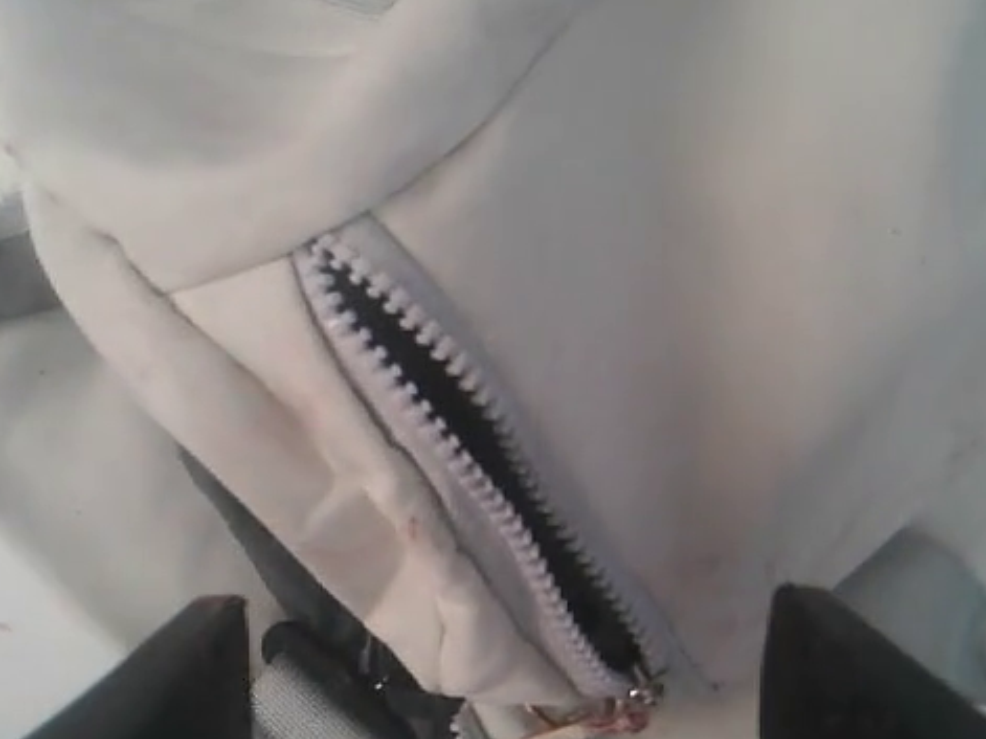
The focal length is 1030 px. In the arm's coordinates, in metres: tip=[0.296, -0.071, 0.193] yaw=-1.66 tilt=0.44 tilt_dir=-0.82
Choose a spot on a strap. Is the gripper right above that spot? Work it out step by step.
Strap: at (312, 729)
Where the gripper would land: (415, 573)
Error right in the image: about -0.004 m
Error up in the image: about -0.056 m
Image right, in the arm's axes = (cos(yaw), sin(yaw)) = (cos(-1.66), sin(-1.66)) = (-0.089, -0.996)
Image up, in the arm's axes = (-sin(yaw), cos(yaw)) = (0.996, -0.089)
Move = error right * image right + error up * image up = -0.004 * (-0.089, -0.996) + (-0.056) * (0.996, -0.089) = (-0.055, 0.009) m
Target = tip + move = (0.296, -0.071) + (-0.055, 0.009) = (0.241, -0.062) m
Distance to move = sqrt((-0.055)^2 + 0.009^2) = 0.056 m
Lined up (within 0.02 m)? 0.056 >= 0.02, so no
